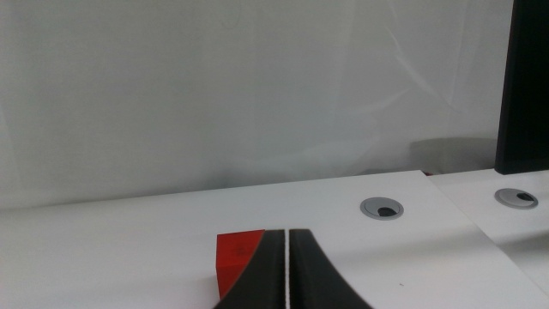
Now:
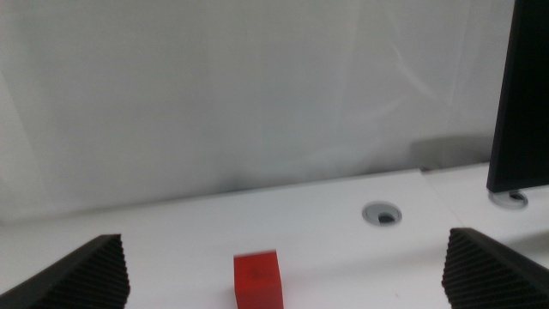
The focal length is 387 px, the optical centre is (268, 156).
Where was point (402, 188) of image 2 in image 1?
[403, 185]
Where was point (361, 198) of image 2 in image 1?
[359, 194]
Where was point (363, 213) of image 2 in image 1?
[361, 207]
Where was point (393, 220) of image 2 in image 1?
[394, 213]
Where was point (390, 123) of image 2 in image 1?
[389, 120]
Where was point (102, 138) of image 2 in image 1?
[83, 119]
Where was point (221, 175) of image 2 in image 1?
[210, 169]
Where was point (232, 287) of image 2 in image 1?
[214, 276]
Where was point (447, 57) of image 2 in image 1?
[446, 50]
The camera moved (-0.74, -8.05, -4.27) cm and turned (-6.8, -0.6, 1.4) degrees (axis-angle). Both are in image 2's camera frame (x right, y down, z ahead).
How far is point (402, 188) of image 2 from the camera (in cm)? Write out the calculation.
In image 1: (403, 185)
Lens distortion: small
Corrected for the turn = (403, 185) rotated by (6.8, 0.6, -1.4) degrees = (407, 136)
Shift in y = 136 - 188 = -52 px
Pixels from centre = 136 - 156 = -20 px
Depth = (focal length · move down - pixels from centre · move ahead) / shift = (387 · (-8.05) - (-20) · (-4.27)) / (-52) = (-3115.35 - 85.4) / (-52) = -3200.75 / (-52) = 61.6 cm
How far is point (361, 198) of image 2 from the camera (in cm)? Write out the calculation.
In image 1: (359, 194)
Lens distortion: small
Corrected for the turn = (359, 194) rotated by (6.8, 0.6, -1.4) degrees = (363, 146)
Shift in y = 146 - 198 = -52 px
Pixels from centre = 146 - 156 = -10 px
Depth = (focal length · move down - pixels from centre · move ahead) / shift = (387 · (-8.05) - (-10) · (-4.27)) / (-52) = (-3115.35 - 42.7) / (-52) = -3158.05 / (-52) = 60.7 cm
